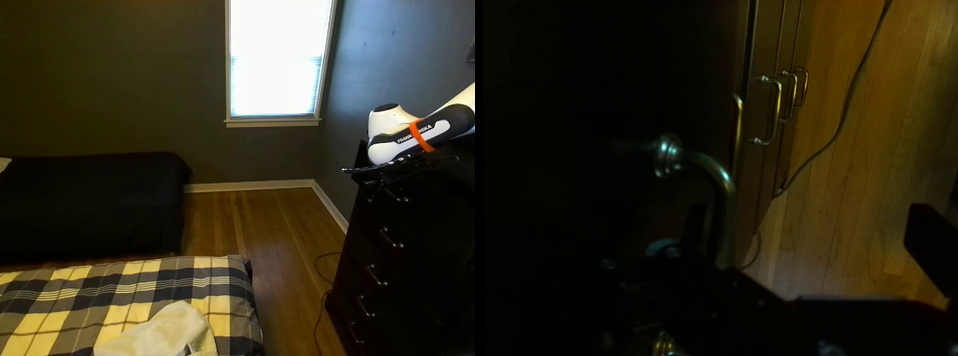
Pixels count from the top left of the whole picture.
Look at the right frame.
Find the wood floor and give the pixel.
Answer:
(843, 198)

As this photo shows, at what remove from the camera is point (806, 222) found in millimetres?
1320

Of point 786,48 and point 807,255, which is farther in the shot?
point 807,255

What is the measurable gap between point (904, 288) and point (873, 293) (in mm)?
110

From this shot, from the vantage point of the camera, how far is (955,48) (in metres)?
0.999

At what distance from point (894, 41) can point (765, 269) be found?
0.923m

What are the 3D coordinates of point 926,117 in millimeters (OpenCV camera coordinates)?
(628, -185, 1079)

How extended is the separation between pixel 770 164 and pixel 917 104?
58.8 centimetres

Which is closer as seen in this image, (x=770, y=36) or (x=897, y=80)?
(x=770, y=36)

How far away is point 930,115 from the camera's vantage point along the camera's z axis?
1.074 meters

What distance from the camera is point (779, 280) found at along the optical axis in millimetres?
1442

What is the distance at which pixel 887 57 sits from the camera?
1.064 meters

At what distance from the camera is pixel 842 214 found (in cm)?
126.4

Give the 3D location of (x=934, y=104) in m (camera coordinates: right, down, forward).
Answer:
(0.640, -0.220, 1.061)

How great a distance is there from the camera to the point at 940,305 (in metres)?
1.254

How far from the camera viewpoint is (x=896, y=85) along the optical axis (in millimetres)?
1080

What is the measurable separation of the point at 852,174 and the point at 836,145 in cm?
11.2

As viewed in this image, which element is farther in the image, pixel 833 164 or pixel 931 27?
pixel 833 164
